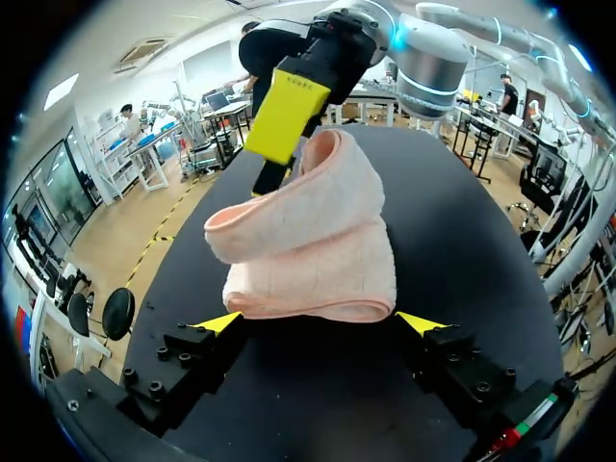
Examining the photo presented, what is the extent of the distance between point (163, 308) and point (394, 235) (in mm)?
355

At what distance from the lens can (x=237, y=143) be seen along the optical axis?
2.267m

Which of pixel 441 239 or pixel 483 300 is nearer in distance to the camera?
pixel 483 300

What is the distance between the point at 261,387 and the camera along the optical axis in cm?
16.0

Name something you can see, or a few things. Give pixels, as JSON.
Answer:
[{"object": "rolled lip", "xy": [314, 250]}]

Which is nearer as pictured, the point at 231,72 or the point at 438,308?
the point at 438,308

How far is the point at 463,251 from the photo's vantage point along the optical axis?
0.250 meters

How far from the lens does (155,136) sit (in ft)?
5.862

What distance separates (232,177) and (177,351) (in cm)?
46.1

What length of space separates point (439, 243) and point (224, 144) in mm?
2392

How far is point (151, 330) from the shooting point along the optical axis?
0.190 metres

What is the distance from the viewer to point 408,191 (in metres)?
0.358

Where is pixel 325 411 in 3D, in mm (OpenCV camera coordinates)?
(9, 163, 140)

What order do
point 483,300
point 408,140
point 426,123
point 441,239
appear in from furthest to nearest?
point 426,123, point 408,140, point 441,239, point 483,300

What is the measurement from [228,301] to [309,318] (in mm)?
89

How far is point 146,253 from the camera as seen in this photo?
1.296 metres

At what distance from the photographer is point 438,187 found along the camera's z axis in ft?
1.203

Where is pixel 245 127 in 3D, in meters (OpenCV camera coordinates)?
(-0.940, -1.486, 2.337)
